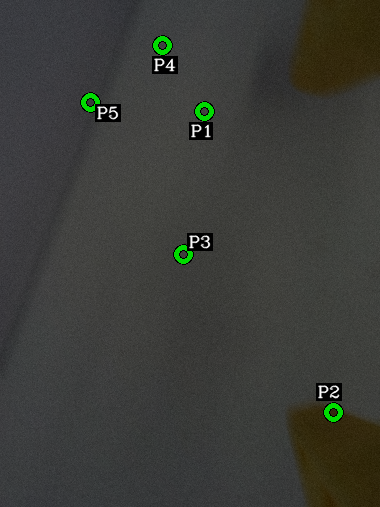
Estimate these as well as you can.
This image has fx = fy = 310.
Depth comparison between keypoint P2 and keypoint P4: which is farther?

keypoint P4

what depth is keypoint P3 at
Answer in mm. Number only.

349

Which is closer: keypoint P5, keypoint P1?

keypoint P1

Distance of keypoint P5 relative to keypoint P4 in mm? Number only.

153

